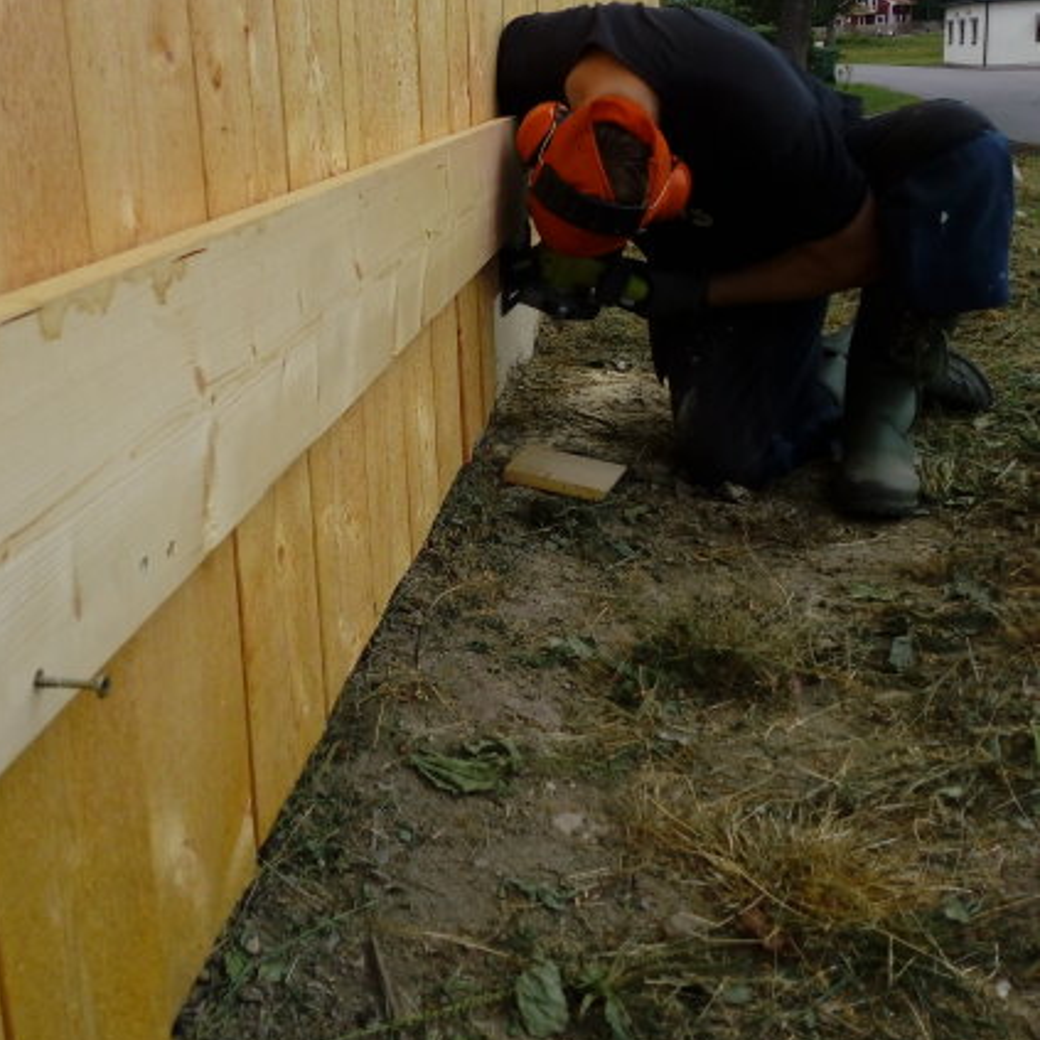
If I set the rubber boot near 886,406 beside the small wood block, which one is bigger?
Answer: The rubber boot, in real size.
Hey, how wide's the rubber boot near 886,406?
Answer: Roughly 13 centimeters.
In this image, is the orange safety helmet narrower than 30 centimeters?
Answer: Yes.
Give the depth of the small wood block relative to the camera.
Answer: 319 centimeters or so.
